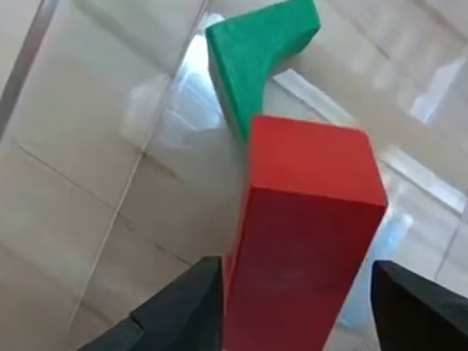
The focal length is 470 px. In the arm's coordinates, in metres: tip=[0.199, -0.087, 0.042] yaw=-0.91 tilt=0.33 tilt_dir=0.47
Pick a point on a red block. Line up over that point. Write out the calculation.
Red block: pixel (315, 201)
Spot straight below the gripper: (306, 275)
Gap right in the image ~ 0.001 m
Gap up in the image ~ 0.019 m
Image right, in the arm's axes = (cos(yaw), sin(yaw)) = (cos(-0.91), sin(-0.91)) = (0.614, -0.790)
Image up, in the arm's axes = (-sin(yaw), cos(yaw)) = (0.790, 0.614)
Move = gap right * image right + gap up * image up = 0.001 * (0.614, -0.790) + 0.019 * (0.790, 0.614) = (0.016, 0.011) m
Goal = tip + move = (0.199, -0.087) + (0.016, 0.011) = (0.215, -0.076) m
Length of the move = sqrt(0.016**2 + 0.011**2) = 0.019 m
Lined up before the move (within 0.02 m)? 0.019 < 0.02, so yes
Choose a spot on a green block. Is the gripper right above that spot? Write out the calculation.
Green block: pixel (257, 38)
Spot straight below the gripper: (306, 275)
Gap right in the image ~ -0.010 m
Gap up in the image ~ 0.060 m
Image right, in the arm's axes = (cos(yaw), sin(yaw)) = (cos(-0.91), sin(-0.91)) = (0.614, -0.790)
Image up, in the arm's axes = (-sin(yaw), cos(yaw)) = (0.790, 0.614)
Move = gap right * image right + gap up * image up = -0.010 * (0.614, -0.790) + 0.060 * (0.790, 0.614) = (0.041, 0.045) m
Goal = tip + move = (0.199, -0.087) + (0.041, 0.045) = (0.240, -0.042) m
Length of the move = sqrt(0.041**2 + 0.045**2) = 0.061 m
Lined up (within 0.02 m)? 0.061 >= 0.02, so no
